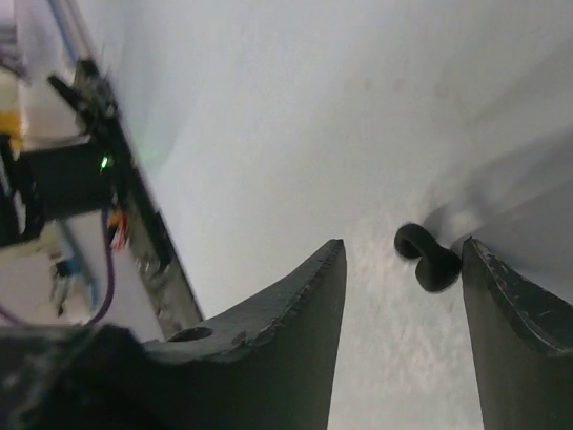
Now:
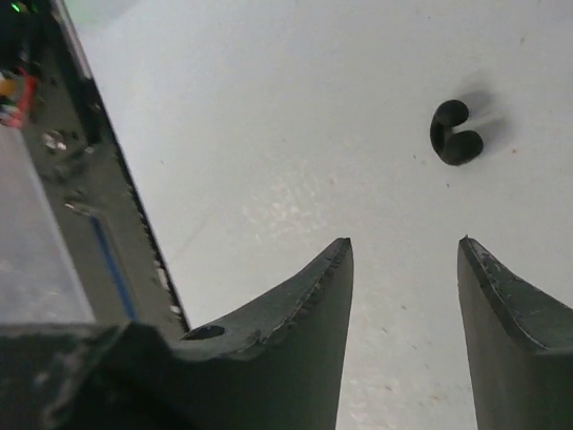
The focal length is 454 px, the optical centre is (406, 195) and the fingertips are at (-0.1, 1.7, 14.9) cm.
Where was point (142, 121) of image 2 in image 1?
[191, 246]
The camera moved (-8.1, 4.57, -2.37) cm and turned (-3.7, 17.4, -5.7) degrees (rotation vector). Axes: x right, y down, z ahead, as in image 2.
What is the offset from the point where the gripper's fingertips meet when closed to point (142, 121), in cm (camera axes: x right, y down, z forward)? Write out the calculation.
Same point in image 1: (191, 246)
Lens distortion: small
Corrected for the turn = (191, 246) rotated by (3.7, -17.4, 5.7) degrees = (-16, 190)
Disparity in x = -16 - 142 = -158 px
Pixels from centre = -16 - 406 = -422 px
Depth = (focal length * move right - pixels from centre * move ahead) / disparity = (454 * (-8.1) - (-422) * (-2.37)) / (-158) = (-3677.4 - 1000.14) / (-158) = -4677.54 / (-158) = 29.6 cm
Right of the camera ≈ -17.4 cm
Down from the camera ≈ -4.9 cm
Offset = (right, down, depth) - fingertips = (-17.4, -4.9, 29.6) - (-0.1, 1.7, 14.9) = (-17.3, -6.6, 14.7) cm
Between the fingers? no
